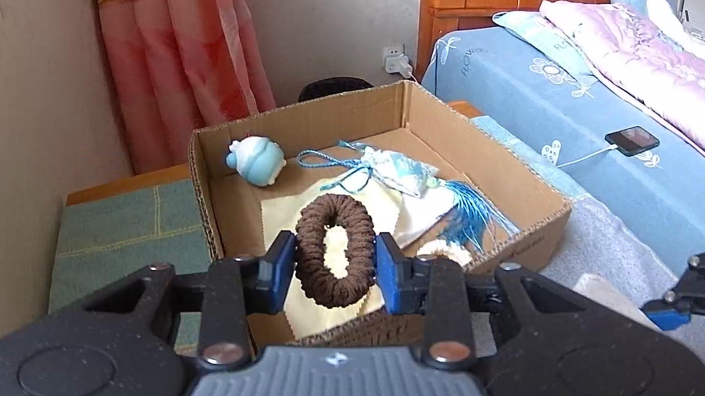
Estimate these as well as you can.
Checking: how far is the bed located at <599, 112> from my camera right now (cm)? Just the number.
75.3
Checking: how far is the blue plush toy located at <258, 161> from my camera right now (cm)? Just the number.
35.4
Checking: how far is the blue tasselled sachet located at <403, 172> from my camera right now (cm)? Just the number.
34.4
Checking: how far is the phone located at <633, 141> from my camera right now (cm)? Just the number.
64.5
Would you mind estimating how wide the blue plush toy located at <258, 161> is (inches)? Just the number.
2.2
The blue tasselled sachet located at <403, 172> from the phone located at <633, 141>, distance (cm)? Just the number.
65.1
